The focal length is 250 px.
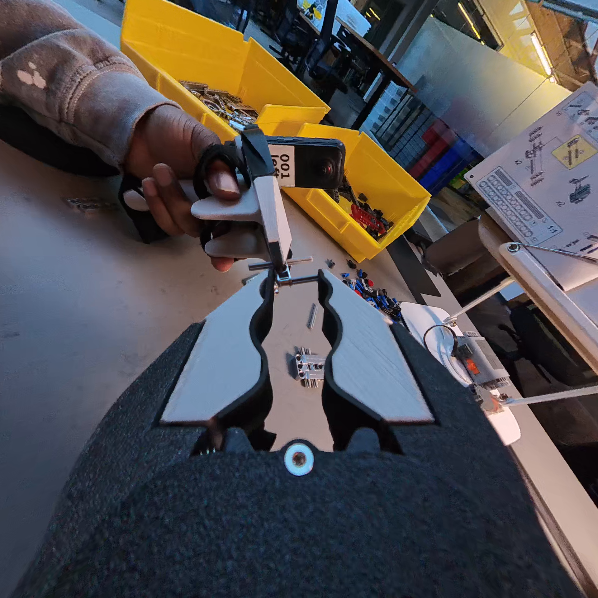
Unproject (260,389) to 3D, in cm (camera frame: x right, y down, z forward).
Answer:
(-1.1, 2.6, 7.1)

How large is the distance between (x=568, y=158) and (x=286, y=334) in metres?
0.36

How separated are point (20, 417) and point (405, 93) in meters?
6.41

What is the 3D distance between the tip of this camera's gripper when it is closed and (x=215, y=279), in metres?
0.13

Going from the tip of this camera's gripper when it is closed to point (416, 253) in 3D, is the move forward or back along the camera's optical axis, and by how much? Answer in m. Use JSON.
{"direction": "forward", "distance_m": 0.449}

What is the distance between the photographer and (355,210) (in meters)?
0.52

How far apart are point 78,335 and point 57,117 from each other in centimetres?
17.3

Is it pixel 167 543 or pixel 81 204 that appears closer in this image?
pixel 167 543

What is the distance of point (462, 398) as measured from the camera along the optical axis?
69 millimetres

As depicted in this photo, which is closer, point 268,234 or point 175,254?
point 268,234

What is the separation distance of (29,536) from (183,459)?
0.444ft

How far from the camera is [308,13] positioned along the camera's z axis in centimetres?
362.4

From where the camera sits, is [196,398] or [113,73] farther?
[113,73]

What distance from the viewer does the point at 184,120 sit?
0.623ft

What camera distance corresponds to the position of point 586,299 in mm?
260

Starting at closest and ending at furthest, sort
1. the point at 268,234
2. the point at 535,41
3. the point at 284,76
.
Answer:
1. the point at 268,234
2. the point at 284,76
3. the point at 535,41

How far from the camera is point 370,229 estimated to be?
0.51 metres

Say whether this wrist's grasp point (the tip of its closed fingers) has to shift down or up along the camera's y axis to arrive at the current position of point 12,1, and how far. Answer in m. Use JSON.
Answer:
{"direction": "up", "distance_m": 0.195}

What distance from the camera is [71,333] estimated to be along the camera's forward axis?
0.542 ft

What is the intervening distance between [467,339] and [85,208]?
492 millimetres

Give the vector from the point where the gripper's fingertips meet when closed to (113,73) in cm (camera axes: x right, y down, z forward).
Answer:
(-14.5, -16.1, 4.3)

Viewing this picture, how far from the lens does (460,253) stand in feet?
7.31

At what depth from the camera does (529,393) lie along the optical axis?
2.15 meters

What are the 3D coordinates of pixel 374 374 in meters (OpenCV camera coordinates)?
(0.022, 0.023, 0.075)

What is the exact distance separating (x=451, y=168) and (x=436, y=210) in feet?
2.27

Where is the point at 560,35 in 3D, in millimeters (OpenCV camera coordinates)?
(3409, -3429, 3271)

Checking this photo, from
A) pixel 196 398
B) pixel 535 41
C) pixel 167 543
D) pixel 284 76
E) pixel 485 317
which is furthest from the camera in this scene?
pixel 535 41
